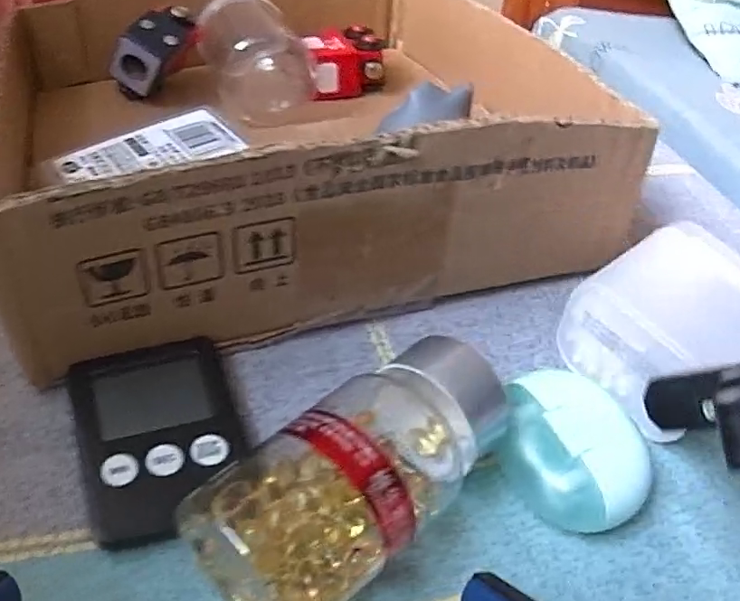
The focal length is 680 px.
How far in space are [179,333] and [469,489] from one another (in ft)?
0.35

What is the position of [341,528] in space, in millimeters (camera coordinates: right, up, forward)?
(-6, -52, 149)

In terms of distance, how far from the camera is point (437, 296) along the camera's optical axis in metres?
0.26

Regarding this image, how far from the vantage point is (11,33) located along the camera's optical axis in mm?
300

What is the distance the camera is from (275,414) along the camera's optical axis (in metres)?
0.22

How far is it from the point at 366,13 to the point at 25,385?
1.083 feet

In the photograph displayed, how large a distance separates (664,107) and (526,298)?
2.238 ft

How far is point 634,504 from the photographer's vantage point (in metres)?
0.19

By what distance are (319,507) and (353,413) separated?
2.7 centimetres

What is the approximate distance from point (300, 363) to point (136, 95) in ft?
0.68

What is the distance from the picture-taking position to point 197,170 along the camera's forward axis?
0.18 m

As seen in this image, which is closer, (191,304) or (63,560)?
(63,560)

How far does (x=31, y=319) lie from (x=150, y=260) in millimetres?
42

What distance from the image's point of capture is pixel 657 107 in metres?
0.82

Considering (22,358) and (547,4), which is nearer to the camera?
(22,358)

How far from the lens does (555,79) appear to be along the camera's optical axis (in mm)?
302

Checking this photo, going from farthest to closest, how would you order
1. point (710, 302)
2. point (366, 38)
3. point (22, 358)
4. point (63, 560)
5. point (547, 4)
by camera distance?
1. point (547, 4)
2. point (366, 38)
3. point (710, 302)
4. point (22, 358)
5. point (63, 560)

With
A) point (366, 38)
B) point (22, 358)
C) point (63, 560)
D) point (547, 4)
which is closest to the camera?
point (63, 560)

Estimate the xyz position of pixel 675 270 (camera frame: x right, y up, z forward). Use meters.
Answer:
(0.115, 0.015, 0.236)

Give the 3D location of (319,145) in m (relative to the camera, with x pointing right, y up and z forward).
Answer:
(-0.014, 0.046, 0.196)

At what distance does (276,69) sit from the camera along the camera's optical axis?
33.6cm

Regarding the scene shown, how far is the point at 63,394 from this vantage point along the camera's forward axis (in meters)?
0.21

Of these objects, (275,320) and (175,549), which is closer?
(175,549)
